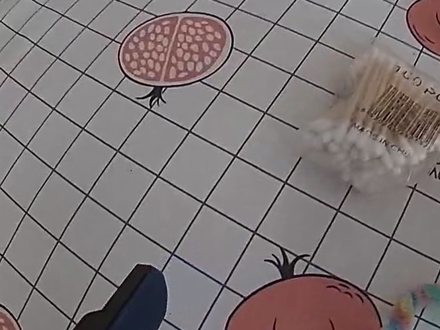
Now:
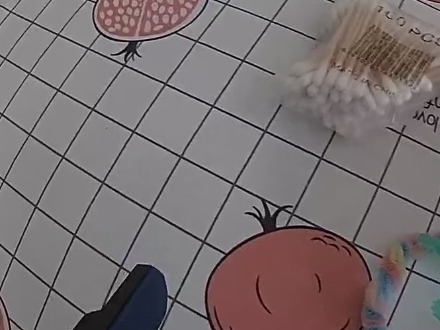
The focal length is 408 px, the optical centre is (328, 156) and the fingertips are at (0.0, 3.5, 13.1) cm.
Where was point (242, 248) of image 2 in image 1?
[261, 292]
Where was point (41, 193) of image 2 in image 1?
[64, 229]
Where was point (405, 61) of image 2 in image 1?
[420, 121]
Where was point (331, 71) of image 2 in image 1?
[351, 130]
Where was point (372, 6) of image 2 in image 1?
[389, 66]
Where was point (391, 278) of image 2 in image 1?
[400, 325]
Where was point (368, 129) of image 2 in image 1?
[384, 186]
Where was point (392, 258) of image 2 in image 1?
[402, 307]
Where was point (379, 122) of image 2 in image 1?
[395, 180]
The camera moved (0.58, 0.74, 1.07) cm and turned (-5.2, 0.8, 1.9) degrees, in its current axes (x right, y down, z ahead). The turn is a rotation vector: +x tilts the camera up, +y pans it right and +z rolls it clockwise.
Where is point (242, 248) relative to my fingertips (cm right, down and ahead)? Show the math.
Same point in image 1: (261, 292)
Lens distortion: small
With the camera's turn undone = (261, 292) rotated by (5.2, -0.8, -1.9) degrees = (261, 254)
Parallax in x = 261 − 242 = 19 px
Pixels from centre = 261 − 328 = -67 px
Depth = (focal length × move right − pixels from centre × move ahead) ÷ parallax = (408 × 0.58 − (-67) × 1.07) ÷ 19 = (236.64 − (-71.69)) ÷ 19 = 308.33 ÷ 19 = 16.2 cm
Right of the camera = (x − centre x) × depth ÷ focal length = (242 − 328) × 16.2 ÷ 408 = -3.4 cm
Down from the camera = (y − centre y) × depth ÷ focal length = (248 − 156) × 16.2 ÷ 408 = 3.7 cm
Offset = (right, down, depth) − fingertips = (-3.4, 3.7, 16.2) − (0.0, 3.5, 13.1) = (-3.4, 0.2, 3.1) cm
Between the fingers? no
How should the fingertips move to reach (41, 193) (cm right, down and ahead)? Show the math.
Same point in image 1: (64, 229)
Lens distortion: too large to triangulate
Depth by eye ≈ 16.6 cm
Right of the camera ≈ -14.3 cm
Down from the camera ≈ 1.8 cm
Offset = (right, down, depth) − fingertips = (-14.3, 1.8, 16.6) − (0.0, 3.5, 13.1) = (-14.3, -1.7, 3.5) cm
Between the fingers? no
